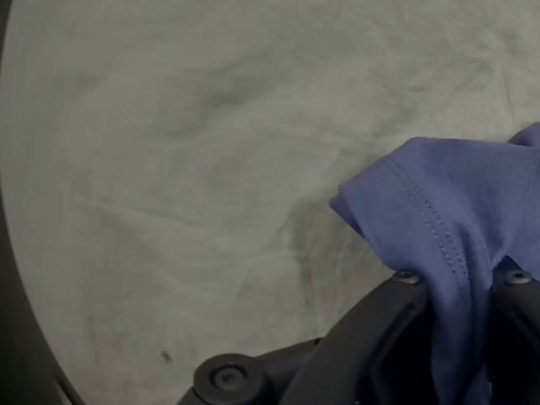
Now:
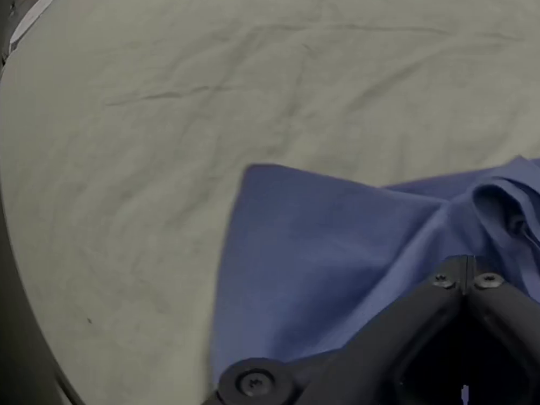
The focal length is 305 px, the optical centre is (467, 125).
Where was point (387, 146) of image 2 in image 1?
out of view
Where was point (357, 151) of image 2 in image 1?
out of view
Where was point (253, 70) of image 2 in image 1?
out of view
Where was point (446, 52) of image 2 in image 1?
out of view
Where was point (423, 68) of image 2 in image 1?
out of view
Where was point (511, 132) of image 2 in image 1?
out of view
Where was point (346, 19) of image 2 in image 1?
out of view
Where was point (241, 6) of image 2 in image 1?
out of view
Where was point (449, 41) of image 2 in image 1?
out of view
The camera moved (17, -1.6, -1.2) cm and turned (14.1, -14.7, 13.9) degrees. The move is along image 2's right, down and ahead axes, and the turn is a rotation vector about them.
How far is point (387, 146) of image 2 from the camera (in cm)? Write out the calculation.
Match in image 1: out of view, so can't triangulate
Depth by eye ≈ 19.5 cm
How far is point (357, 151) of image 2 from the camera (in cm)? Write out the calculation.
Match in image 1: out of view, so can't triangulate
Depth by eye ≈ 18.7 cm
